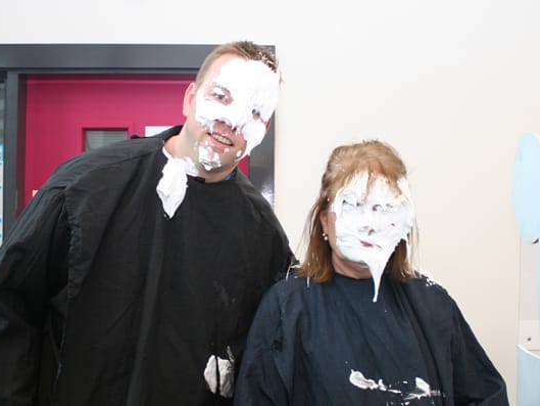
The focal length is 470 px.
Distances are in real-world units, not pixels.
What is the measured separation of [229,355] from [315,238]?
33 centimetres

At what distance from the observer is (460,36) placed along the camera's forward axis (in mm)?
1945

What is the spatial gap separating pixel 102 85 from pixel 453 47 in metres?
1.44

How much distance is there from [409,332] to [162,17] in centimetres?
152

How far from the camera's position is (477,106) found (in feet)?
6.39

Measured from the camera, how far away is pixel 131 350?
0.99 metres

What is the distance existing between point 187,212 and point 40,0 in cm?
138

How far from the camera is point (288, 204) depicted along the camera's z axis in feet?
6.28

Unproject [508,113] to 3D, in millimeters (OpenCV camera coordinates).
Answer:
(947, -358, 1959)

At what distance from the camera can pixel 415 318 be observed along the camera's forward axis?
1.04 meters

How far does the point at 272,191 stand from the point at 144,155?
34.3 inches

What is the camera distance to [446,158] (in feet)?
6.38

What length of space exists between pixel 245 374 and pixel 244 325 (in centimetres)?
15

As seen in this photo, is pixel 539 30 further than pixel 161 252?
Yes

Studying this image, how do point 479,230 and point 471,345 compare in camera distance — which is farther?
point 479,230

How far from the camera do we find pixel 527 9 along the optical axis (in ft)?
6.44

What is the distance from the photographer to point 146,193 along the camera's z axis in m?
1.04

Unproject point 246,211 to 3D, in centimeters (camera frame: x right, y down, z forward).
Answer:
(-6, 2, 117)

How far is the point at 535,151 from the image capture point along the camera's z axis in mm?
1256

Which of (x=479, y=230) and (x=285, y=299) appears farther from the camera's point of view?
(x=479, y=230)

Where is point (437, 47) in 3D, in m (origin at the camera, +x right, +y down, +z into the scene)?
(0.66, -0.62, 1.94)
